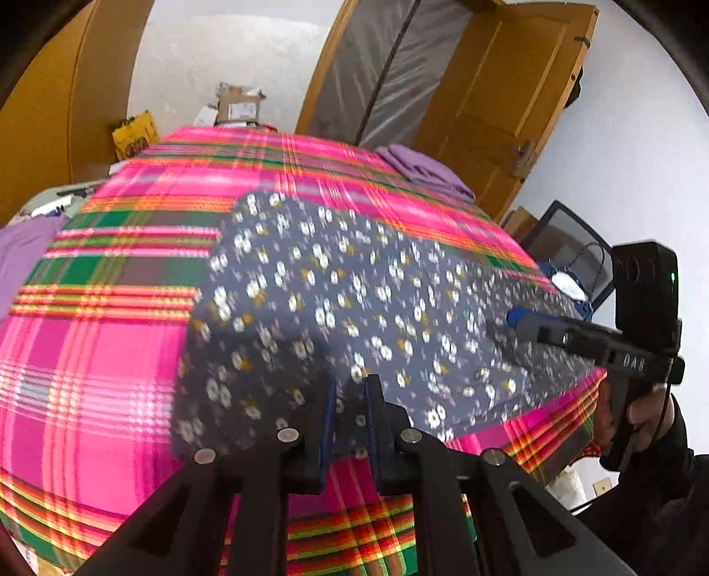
Depth comparison of the point at (274, 122) and the point at (286, 301): the farther is the point at (274, 122).
The range from the camera to the point at (199, 261) is 18 cm.
The distance separating the point at (199, 261) and the point at (274, 122) is roughly 132 cm.
Between the point at (459, 172) and the point at (486, 188), the one that comes first in depth is the point at (486, 188).
